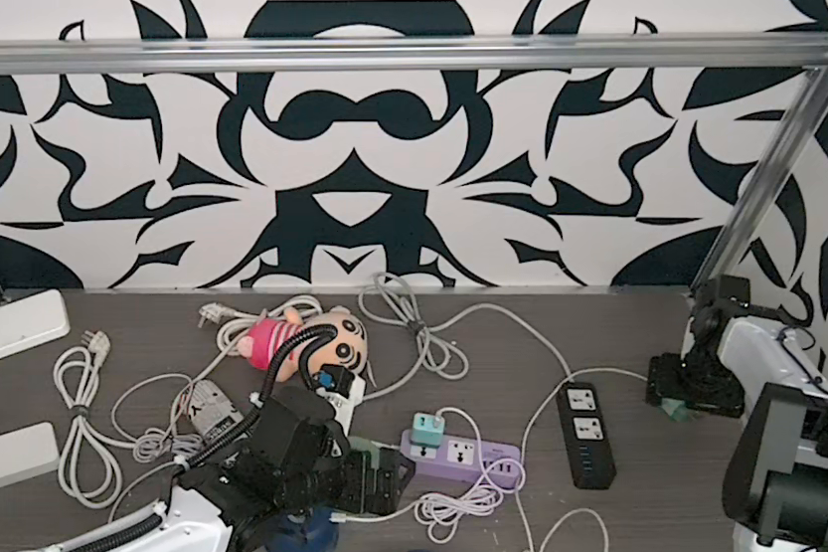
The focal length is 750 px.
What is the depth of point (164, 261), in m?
1.22
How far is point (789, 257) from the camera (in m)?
1.06
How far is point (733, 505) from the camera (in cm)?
67.4
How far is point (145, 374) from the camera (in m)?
1.11
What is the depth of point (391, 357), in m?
1.11
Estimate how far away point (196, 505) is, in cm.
61.5
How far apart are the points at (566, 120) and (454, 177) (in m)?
0.17
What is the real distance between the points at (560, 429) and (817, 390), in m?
0.42
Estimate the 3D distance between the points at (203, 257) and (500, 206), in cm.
47.3
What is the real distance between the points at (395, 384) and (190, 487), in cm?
52.8
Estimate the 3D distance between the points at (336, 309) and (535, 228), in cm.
34.1
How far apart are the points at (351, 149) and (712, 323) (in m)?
0.53
